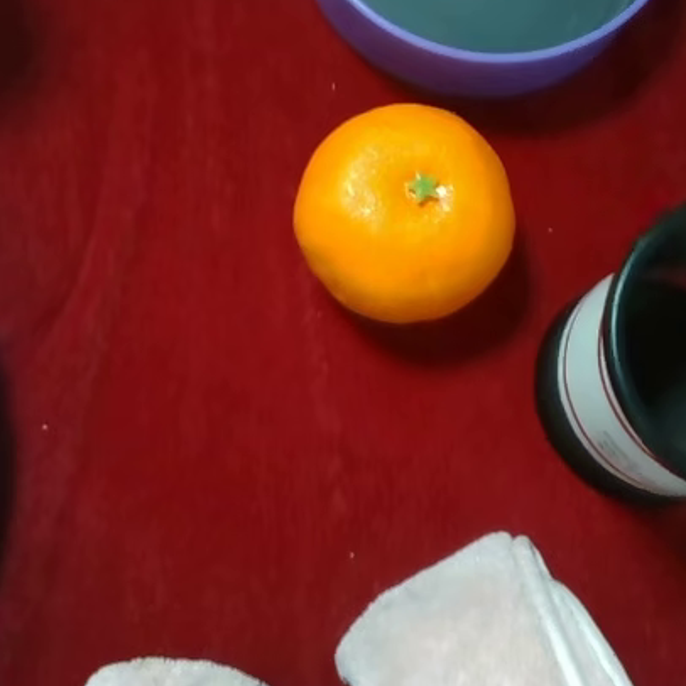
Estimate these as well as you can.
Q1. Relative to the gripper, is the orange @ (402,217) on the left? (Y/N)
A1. N.

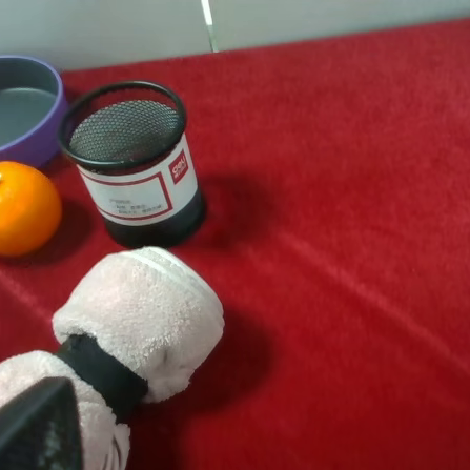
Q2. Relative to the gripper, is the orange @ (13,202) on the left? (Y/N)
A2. Y.

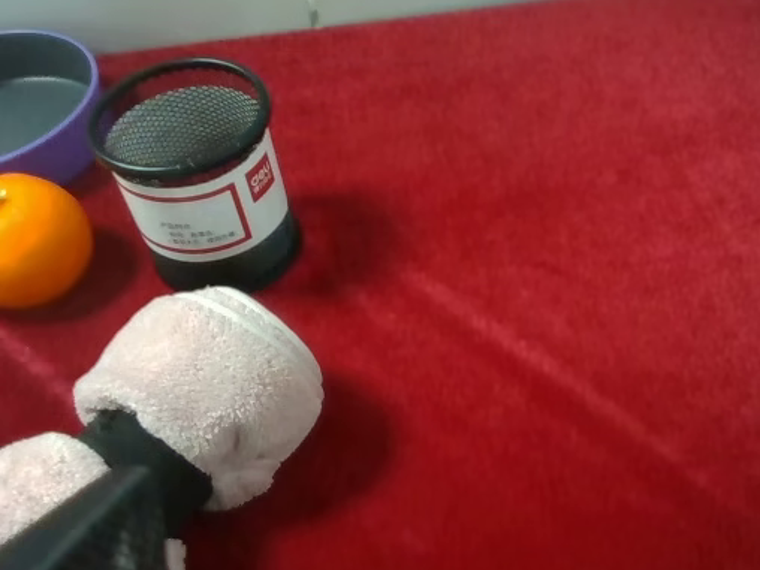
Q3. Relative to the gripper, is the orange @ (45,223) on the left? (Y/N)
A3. Y.

